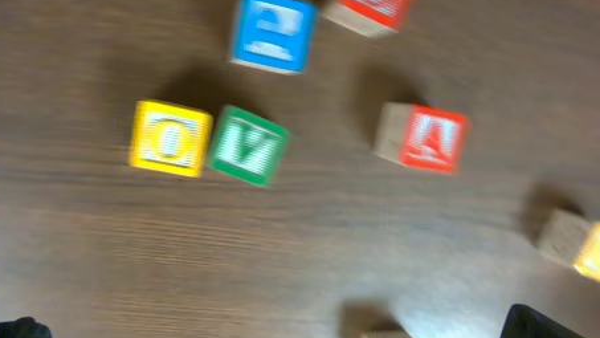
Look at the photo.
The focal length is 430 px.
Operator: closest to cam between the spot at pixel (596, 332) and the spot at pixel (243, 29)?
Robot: The spot at pixel (243, 29)
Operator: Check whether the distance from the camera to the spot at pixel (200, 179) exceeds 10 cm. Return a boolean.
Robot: True
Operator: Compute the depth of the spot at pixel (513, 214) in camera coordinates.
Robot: 27.9 cm
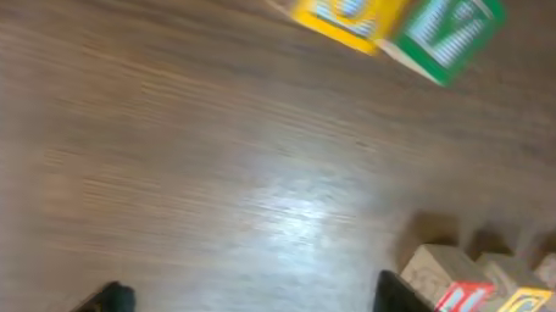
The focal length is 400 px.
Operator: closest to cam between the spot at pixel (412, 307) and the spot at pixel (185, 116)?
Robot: The spot at pixel (412, 307)
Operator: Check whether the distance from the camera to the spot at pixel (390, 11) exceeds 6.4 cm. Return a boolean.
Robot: True
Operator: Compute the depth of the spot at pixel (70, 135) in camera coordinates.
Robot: 14.5 cm
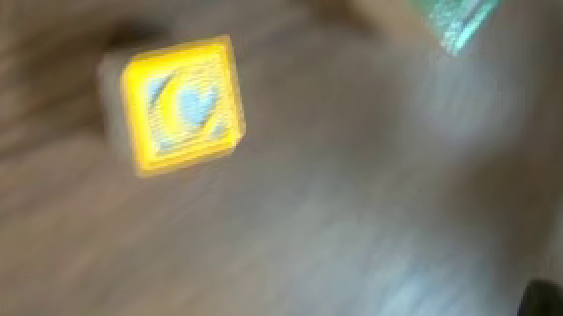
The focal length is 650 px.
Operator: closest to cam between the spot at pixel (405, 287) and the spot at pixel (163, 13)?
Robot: The spot at pixel (163, 13)
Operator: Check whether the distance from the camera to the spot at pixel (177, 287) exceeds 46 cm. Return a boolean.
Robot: False
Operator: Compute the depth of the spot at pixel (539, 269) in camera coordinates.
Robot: 29.7 cm
